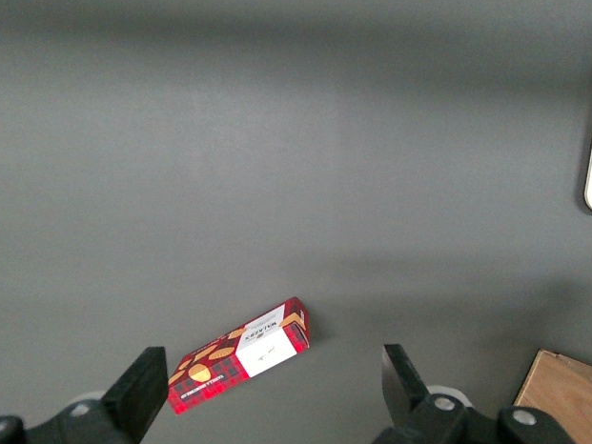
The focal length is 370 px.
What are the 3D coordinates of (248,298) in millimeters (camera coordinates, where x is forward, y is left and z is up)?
(574, 74, -119)

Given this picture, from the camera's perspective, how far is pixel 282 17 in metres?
0.509

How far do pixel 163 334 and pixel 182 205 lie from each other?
0.216m

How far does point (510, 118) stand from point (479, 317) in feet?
0.991

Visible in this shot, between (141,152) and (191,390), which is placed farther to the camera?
(141,152)

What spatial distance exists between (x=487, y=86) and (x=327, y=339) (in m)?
0.441

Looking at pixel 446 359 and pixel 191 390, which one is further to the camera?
pixel 446 359

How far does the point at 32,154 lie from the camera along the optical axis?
54.5 centimetres

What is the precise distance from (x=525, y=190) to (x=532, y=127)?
9.0 centimetres

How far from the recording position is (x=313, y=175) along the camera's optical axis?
1.782 feet

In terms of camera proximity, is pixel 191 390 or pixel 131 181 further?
pixel 131 181

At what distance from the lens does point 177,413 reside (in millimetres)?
527

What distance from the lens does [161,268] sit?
567 mm

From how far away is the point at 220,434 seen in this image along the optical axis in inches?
23.80

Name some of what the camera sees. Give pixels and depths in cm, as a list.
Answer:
- red tartan biscuit box (241, 355): 48.0 cm

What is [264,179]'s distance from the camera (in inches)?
21.46

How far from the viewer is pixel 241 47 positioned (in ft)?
1.696

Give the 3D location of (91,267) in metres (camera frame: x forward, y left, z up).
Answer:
(0.568, 0.316, -0.070)
